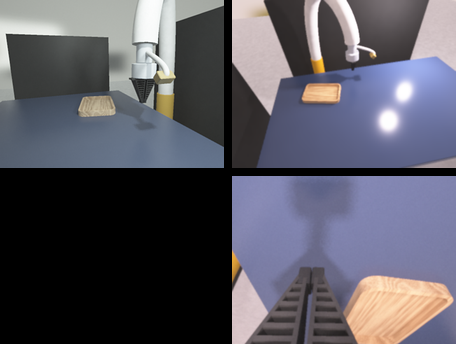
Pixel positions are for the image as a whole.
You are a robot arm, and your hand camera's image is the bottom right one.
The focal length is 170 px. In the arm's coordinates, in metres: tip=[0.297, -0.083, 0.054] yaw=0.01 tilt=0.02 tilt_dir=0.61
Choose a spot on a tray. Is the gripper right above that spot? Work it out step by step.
Tray: pixel (392, 309)
Spot straight below the gripper: (316, 223)
Gap right in the image ~ 0.127 m
Gap up in the image ~ -0.184 m
Image right, in the arm's axes = (cos(yaw), sin(yaw)) = (cos(0.01), sin(0.01)) = (1.000, 0.010)
Image up, in the arm's axes = (-sin(yaw), cos(yaw)) = (-0.010, 1.000)
Move = gap right * image right + gap up * image up = 0.127 * (1.000, 0.010) + (-0.184) * (-0.010, 1.000) = (0.129, -0.183) m
Goal = tip + move = (0.297, -0.083) + (0.129, -0.183) = (0.426, -0.266) m
Length of the move = sqrt(0.129**2 + (-0.183)**2) = 0.224 m
Lined up (within 0.02 m)? 0.224 >= 0.02, so no
